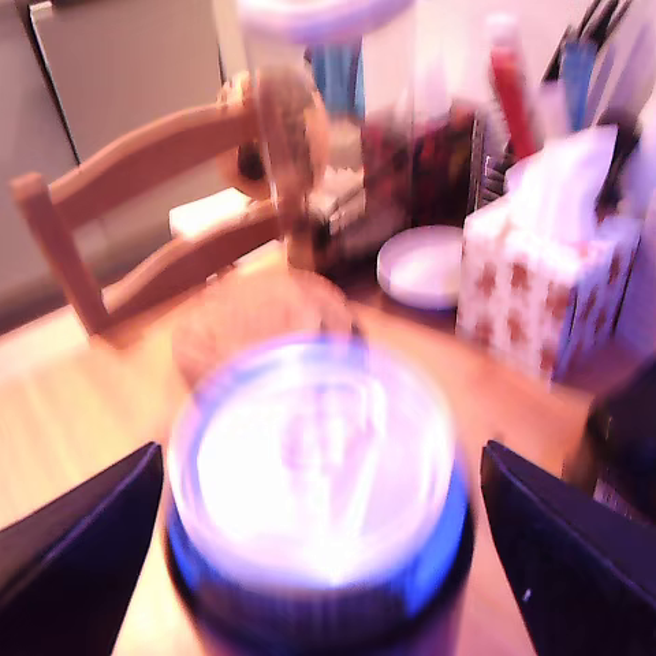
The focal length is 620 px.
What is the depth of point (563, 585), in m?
0.099
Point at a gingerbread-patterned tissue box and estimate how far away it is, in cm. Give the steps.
Position in the image: (539, 299)
Edge pixels: (461, 278), (619, 303)
Span in pixels = √((619 − 461)² + (303 − 278)²) = 160 px
Actual span ≈ 14.0 cm
Depth = focal length × actual span ÷ span in pixels = 620 × 14.0 ÷ 160 = 54.2 cm
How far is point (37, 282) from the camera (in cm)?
192.4
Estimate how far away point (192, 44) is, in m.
1.758
